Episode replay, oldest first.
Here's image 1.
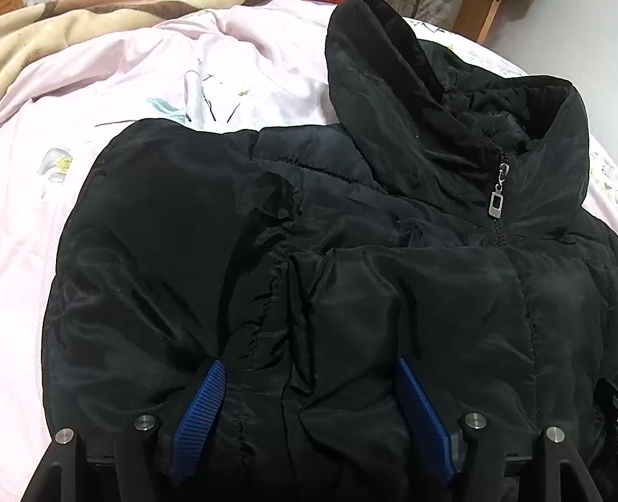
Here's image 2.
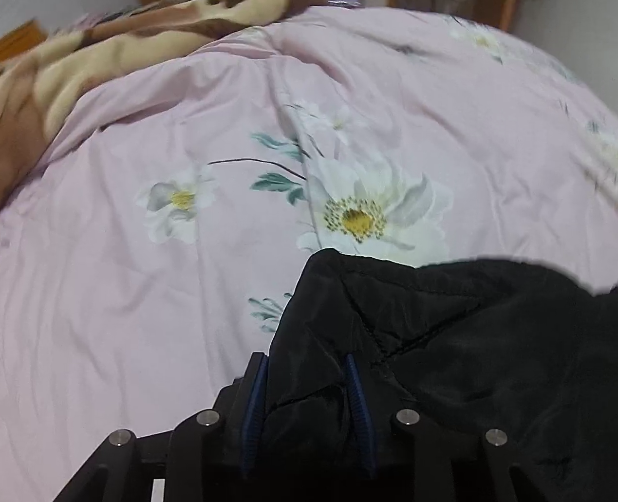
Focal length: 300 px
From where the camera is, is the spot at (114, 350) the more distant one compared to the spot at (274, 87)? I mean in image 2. No
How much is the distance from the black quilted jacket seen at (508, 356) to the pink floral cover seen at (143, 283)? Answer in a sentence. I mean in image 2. The black quilted jacket seen at (508, 356) and the pink floral cover seen at (143, 283) sit about 27.1 cm from each other.
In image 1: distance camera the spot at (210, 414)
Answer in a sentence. The spot at (210, 414) has a depth from the camera of 7.9 cm.
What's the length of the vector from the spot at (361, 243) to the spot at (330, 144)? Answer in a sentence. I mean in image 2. The spot at (361, 243) and the spot at (330, 144) are 11.7 cm apart.
